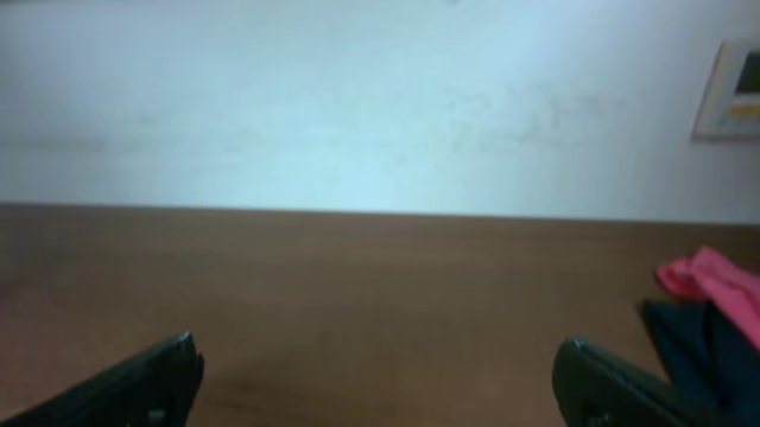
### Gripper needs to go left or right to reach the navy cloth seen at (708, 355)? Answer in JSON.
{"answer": "right"}

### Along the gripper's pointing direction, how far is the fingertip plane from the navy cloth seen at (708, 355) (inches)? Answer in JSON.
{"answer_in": 7.6}

